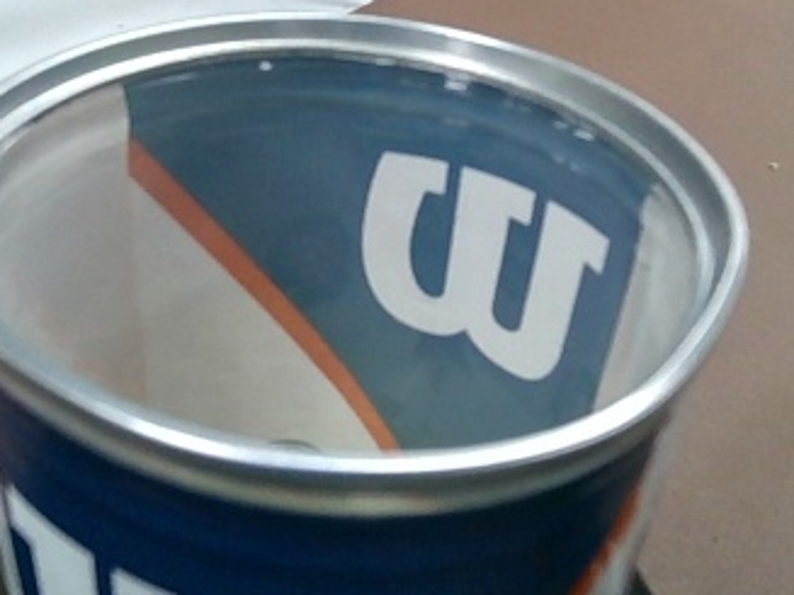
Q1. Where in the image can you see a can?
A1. <312, 593>

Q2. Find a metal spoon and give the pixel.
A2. No metal spoon in view

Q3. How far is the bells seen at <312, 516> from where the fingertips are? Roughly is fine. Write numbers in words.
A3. No bells in this image

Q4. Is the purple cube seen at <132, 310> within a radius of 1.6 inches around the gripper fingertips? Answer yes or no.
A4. Purple cube not found

